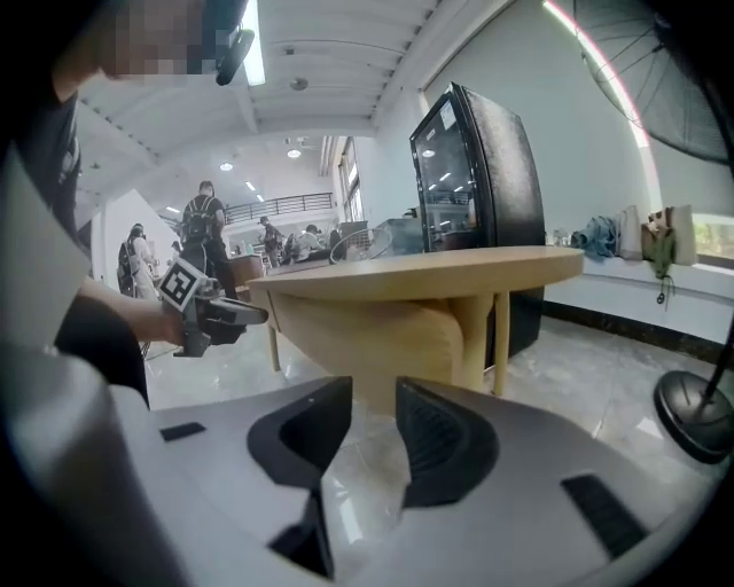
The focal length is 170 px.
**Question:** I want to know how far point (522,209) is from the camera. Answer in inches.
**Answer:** Looks like 18.3 inches.

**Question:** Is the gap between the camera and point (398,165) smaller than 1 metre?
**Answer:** no

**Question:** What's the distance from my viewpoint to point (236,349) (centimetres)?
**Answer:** 102.6 centimetres, roughly.

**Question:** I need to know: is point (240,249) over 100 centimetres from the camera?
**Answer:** yes

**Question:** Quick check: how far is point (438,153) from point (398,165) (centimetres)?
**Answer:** 200.9 centimetres

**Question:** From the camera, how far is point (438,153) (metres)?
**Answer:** The depth is 0.547 metres.

